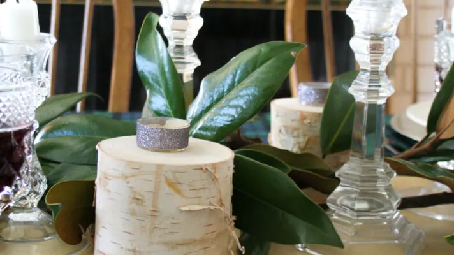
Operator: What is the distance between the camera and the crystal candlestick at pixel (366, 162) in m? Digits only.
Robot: 0.898
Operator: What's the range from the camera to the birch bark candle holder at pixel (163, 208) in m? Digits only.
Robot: 0.823
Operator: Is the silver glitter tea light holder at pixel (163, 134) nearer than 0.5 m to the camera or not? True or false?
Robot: false
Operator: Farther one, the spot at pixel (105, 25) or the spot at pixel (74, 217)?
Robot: spot at pixel (105, 25)
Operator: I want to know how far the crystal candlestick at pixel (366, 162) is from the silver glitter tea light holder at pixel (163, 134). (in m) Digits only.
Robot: 0.164
